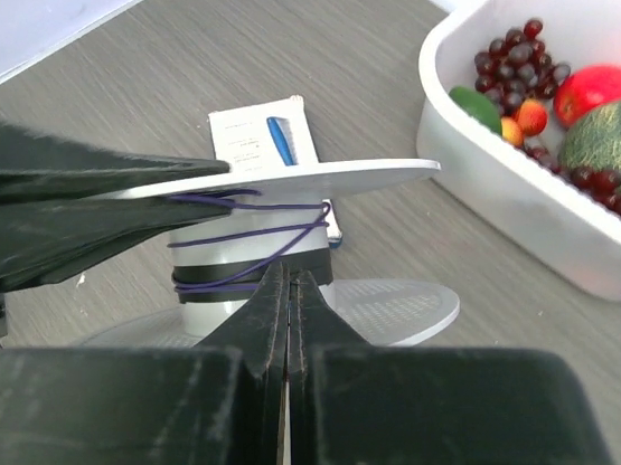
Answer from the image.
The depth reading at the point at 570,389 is 0.034 m.
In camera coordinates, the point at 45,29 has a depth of 0.628 m.
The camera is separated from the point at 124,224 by 0.132 m.
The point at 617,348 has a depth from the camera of 0.445 m.
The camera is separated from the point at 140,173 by 0.136 m.
